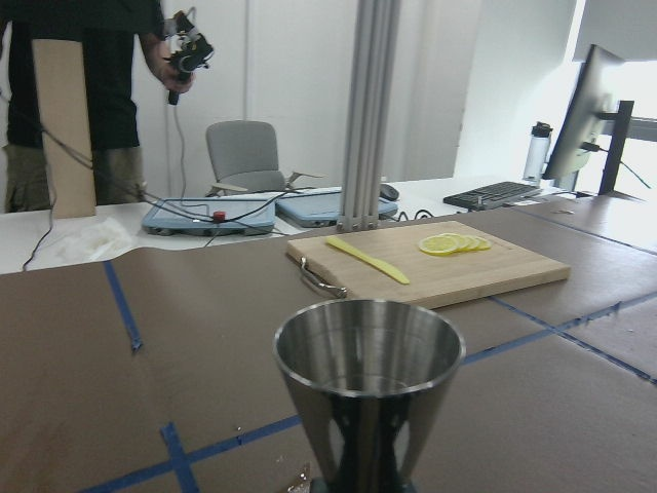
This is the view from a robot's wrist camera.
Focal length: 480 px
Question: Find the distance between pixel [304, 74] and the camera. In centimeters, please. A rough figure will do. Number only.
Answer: 273

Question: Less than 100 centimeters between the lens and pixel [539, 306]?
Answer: Yes.

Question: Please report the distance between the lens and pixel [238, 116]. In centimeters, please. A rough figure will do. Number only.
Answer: 262

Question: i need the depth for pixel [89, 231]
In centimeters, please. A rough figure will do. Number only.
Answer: 95

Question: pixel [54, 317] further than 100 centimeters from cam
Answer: No.

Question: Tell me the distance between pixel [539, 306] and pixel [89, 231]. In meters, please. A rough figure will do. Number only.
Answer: 0.83

